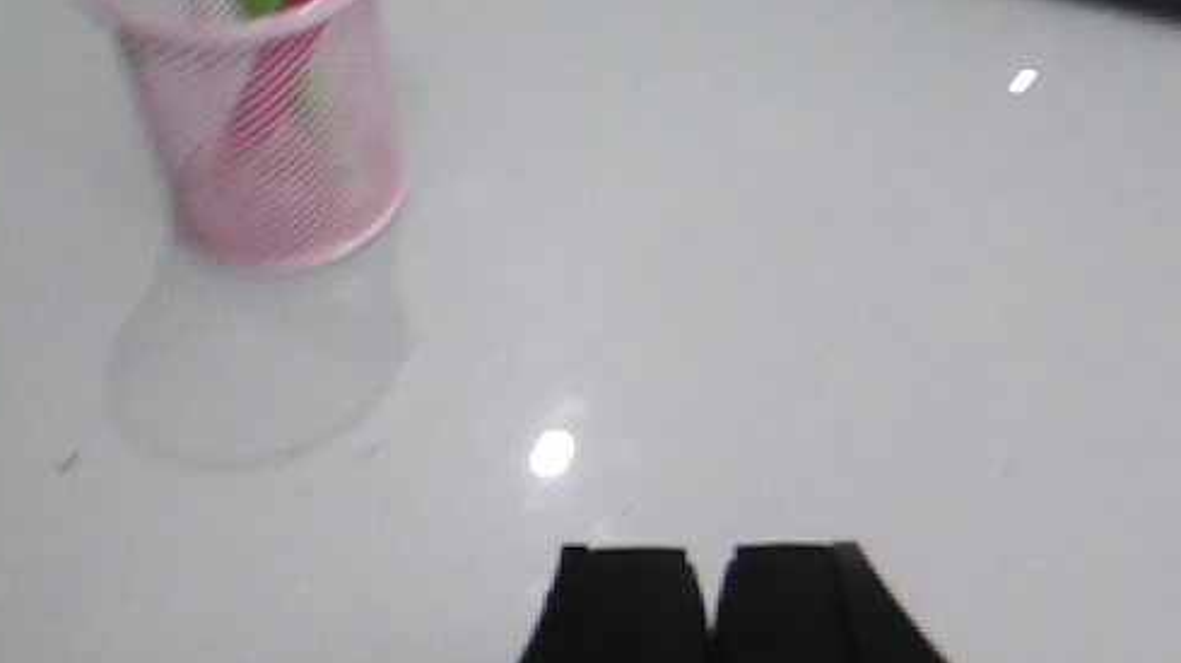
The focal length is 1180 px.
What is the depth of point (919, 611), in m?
0.34
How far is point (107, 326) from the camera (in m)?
0.39
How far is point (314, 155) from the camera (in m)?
0.38
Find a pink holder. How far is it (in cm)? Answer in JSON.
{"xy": [268, 112], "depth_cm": 36.0}
